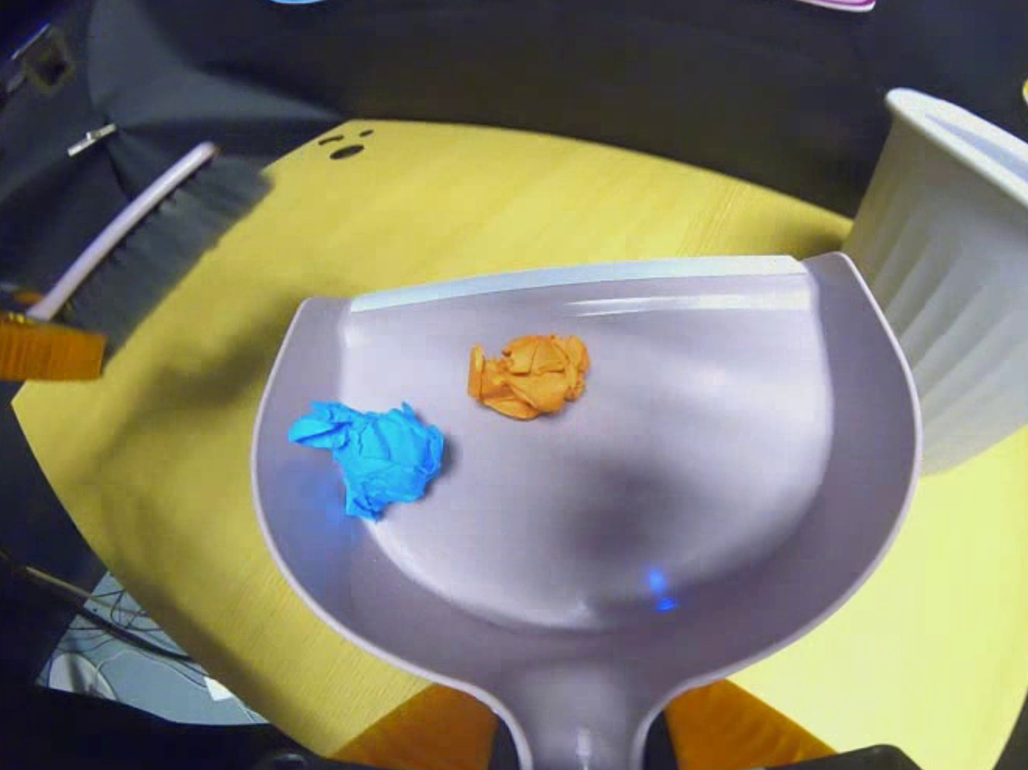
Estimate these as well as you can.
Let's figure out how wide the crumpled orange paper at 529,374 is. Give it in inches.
I'd say 1.6 in.

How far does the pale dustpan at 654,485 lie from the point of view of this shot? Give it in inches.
About 6.2 in from the camera.

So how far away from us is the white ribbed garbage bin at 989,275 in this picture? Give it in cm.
Roughly 12.7 cm.

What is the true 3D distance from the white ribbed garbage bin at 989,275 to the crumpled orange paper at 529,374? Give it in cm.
About 17.7 cm, straight-line.

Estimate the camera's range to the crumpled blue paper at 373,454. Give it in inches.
That's 6.3 in.

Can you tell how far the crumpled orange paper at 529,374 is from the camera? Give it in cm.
The camera is 16.8 cm from the crumpled orange paper at 529,374.

